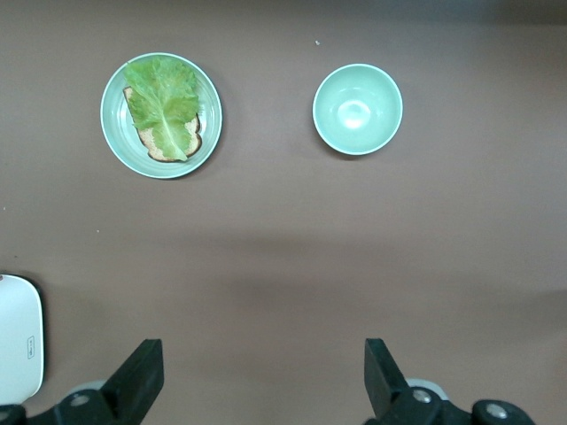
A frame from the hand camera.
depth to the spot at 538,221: 0.582 metres.
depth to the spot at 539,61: 0.552 metres.
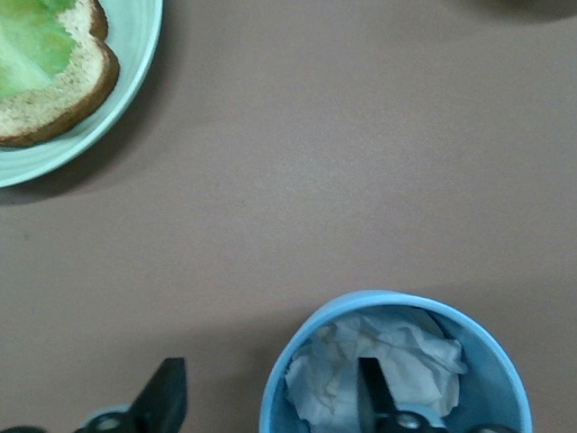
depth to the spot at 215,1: 0.249 metres.
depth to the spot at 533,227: 0.225 metres.
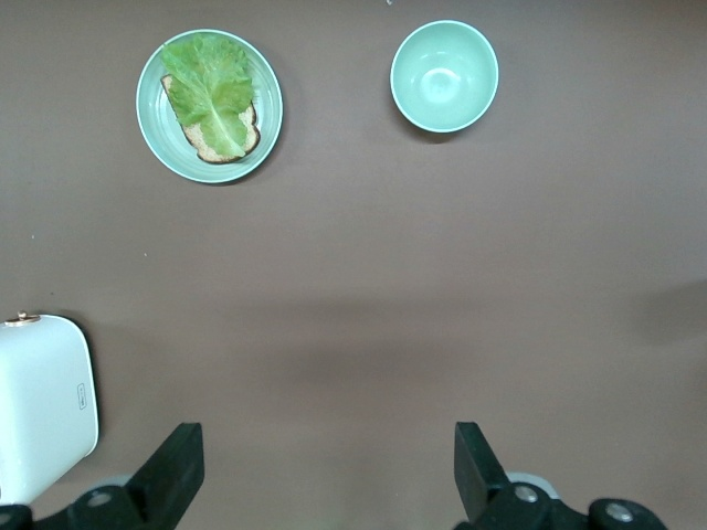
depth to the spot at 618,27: 0.570 metres.
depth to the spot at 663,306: 0.626 metres.
